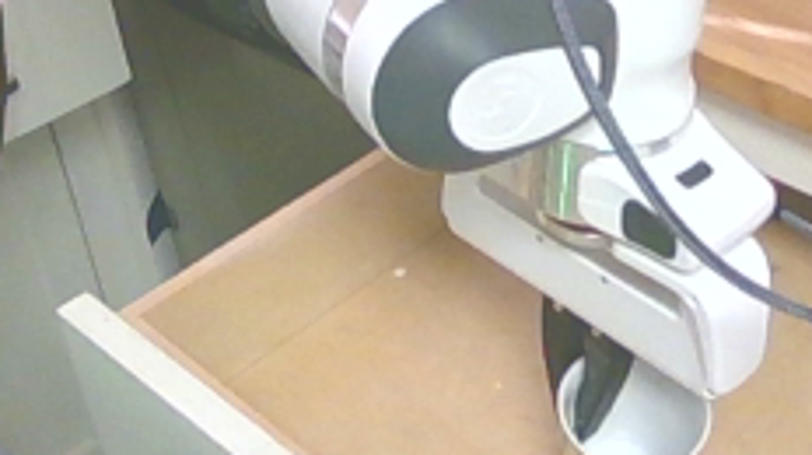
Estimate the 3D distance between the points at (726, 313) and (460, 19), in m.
0.196
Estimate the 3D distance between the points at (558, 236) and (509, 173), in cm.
4.1
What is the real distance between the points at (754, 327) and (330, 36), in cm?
24.2
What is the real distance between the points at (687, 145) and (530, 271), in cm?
12.7
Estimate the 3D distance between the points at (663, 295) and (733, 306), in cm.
4.0
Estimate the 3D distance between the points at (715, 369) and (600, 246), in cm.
8.4
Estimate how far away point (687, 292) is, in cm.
62.4
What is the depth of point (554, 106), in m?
0.564
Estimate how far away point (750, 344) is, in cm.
64.6
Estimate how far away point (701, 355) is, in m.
0.642
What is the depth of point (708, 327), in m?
0.625
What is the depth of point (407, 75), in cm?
53.4
